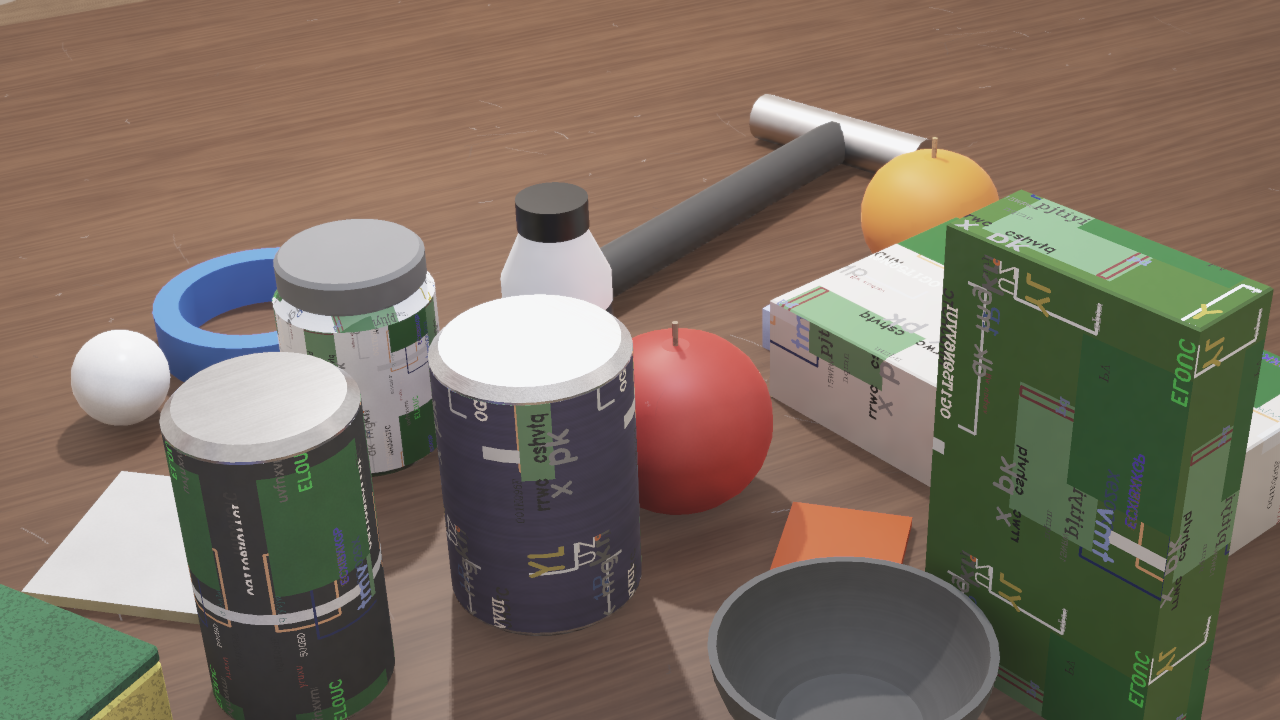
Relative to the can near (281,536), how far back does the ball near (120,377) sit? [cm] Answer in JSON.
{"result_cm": 19.9}
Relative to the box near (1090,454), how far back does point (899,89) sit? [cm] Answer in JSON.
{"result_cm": 55.4}
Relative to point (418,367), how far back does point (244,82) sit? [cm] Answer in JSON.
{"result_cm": 41.2}
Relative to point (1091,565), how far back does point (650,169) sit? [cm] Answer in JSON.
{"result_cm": 44.7}
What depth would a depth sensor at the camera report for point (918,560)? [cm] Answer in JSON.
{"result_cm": 70.8}
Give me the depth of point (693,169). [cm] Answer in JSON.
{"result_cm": 102.7}
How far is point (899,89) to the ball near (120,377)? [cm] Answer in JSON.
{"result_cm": 54.1}
